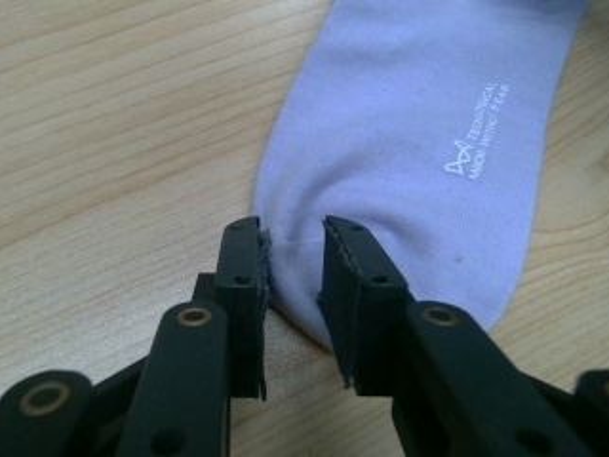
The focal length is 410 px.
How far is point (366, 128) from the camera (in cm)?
11.8
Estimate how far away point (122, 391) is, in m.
0.066
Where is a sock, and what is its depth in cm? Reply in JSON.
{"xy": [404, 151], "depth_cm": 11.5}
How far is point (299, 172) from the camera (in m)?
0.108
